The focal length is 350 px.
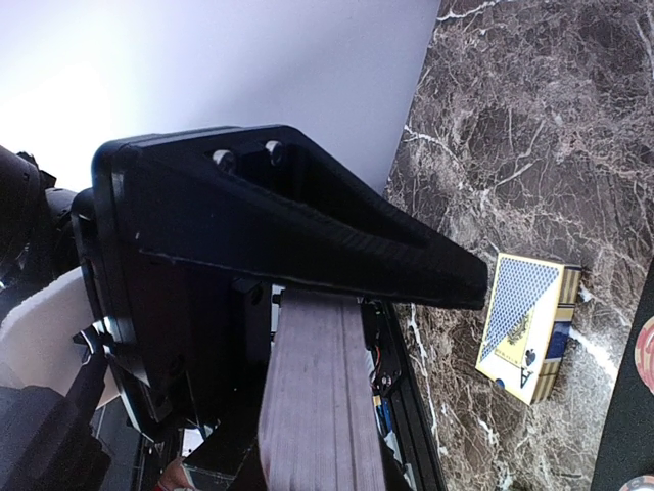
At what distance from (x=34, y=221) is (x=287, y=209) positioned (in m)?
0.120

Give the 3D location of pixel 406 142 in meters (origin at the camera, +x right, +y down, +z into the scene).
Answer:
(0.123, -0.143, 0.462)

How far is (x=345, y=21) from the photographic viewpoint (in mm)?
412

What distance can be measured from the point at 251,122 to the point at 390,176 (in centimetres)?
22.2

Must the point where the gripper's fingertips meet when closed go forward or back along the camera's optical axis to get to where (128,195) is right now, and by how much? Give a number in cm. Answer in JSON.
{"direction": "back", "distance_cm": 2.4}

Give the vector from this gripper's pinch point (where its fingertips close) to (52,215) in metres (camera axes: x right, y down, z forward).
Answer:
(-0.116, -0.065, 0.029)

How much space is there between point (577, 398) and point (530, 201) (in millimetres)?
142

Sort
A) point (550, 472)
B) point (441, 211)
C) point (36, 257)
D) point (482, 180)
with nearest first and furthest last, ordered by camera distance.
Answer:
point (36, 257), point (550, 472), point (482, 180), point (441, 211)

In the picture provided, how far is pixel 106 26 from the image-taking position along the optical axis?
37.2cm

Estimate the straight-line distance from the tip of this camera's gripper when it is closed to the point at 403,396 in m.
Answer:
0.335

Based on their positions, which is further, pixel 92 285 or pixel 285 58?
pixel 285 58

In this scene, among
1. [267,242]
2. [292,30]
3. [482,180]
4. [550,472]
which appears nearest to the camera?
[267,242]

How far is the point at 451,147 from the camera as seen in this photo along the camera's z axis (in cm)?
34.2

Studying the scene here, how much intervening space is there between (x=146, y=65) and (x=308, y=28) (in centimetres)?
23.7

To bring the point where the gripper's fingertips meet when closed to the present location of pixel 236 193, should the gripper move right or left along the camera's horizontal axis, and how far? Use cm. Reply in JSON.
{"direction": "left", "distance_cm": 1.7}

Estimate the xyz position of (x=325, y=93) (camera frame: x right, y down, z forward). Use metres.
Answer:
(0.012, -0.220, 0.474)

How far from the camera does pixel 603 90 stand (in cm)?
15.2

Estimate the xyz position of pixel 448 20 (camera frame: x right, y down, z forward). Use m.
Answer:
(0.159, -0.274, 0.346)

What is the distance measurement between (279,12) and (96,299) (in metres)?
0.454

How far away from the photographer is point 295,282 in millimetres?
78

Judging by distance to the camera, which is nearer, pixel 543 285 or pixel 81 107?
pixel 543 285

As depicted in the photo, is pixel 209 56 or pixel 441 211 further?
pixel 209 56

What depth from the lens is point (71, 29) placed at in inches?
14.24

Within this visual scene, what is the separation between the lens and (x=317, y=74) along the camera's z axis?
0.456m

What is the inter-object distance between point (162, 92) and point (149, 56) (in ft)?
0.193

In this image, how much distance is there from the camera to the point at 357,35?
1.393ft

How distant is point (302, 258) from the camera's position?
7.6 centimetres
